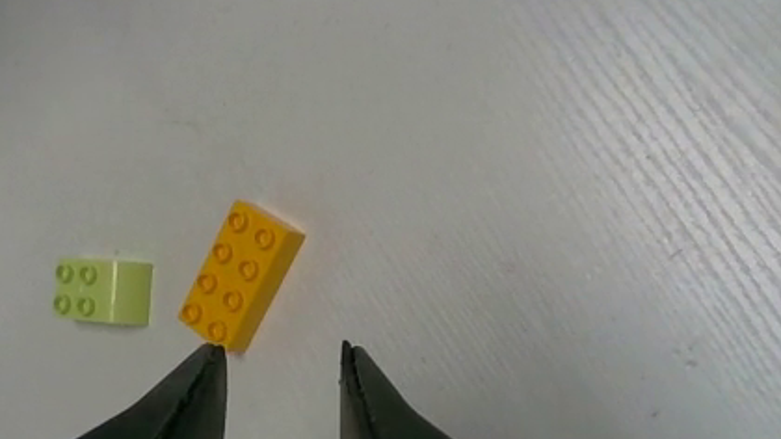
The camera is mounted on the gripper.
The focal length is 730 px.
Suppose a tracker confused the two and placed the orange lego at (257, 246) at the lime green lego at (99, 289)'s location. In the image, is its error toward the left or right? left
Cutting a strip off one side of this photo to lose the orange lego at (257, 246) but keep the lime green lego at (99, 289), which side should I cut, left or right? right
